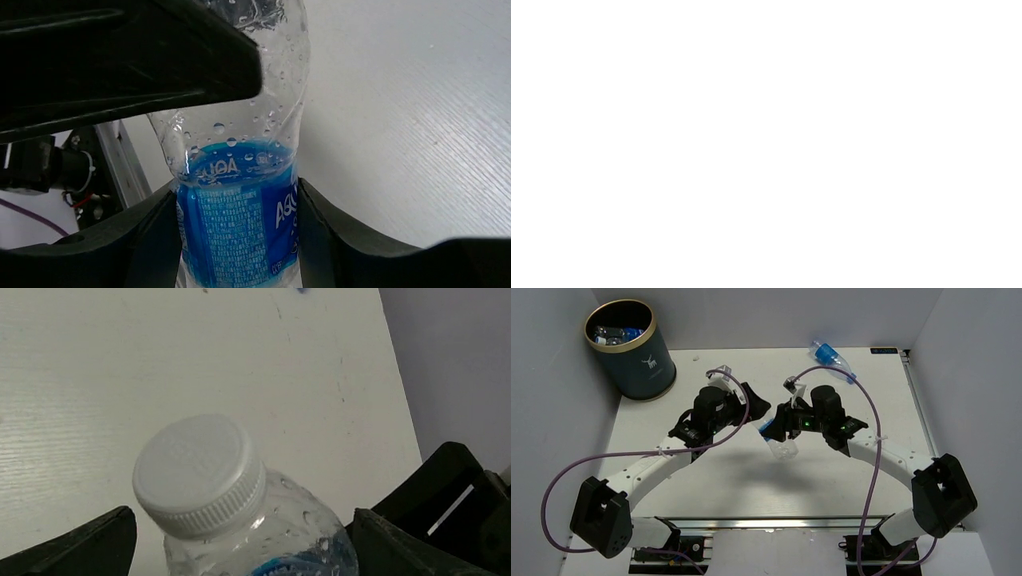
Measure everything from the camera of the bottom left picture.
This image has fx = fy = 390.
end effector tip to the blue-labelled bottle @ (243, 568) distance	2.0cm.
